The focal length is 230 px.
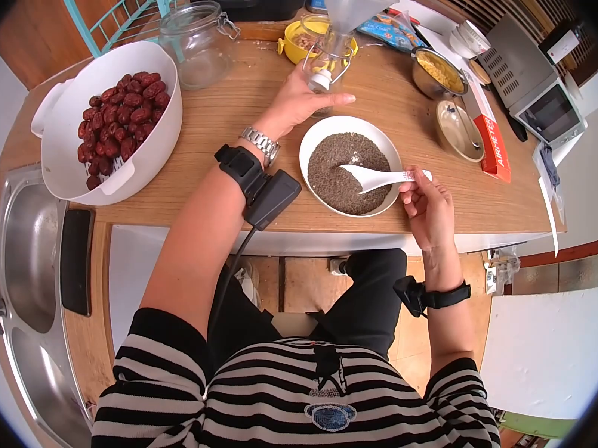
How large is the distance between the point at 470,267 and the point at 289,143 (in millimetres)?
1563

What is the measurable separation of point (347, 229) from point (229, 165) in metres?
0.17

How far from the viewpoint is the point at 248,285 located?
0.87 meters

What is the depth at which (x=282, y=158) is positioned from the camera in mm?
302

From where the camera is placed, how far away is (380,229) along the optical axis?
305 millimetres

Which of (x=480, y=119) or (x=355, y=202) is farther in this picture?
(x=480, y=119)

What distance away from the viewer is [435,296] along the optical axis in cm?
26.9

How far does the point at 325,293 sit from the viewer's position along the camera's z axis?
101.4cm

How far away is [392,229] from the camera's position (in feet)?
1.01

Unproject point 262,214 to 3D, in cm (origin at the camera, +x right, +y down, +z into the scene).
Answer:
(-3.9, -1.0, 24.4)

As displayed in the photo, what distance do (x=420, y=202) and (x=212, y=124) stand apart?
31.8cm

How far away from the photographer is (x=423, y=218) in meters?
0.28

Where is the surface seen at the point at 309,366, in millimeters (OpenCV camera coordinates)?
(13, 160, 223)

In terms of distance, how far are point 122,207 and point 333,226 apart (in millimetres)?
299

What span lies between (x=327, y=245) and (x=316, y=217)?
74.1 centimetres

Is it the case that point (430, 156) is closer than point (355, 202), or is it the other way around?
point (355, 202)

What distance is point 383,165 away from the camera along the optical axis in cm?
30.8

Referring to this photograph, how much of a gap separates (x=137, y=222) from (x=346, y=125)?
326mm

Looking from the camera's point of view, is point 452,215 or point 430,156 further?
point 430,156

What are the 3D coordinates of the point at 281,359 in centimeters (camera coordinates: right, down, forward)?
(-1.8, 14.9, 22.1)

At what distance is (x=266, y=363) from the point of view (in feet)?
0.70
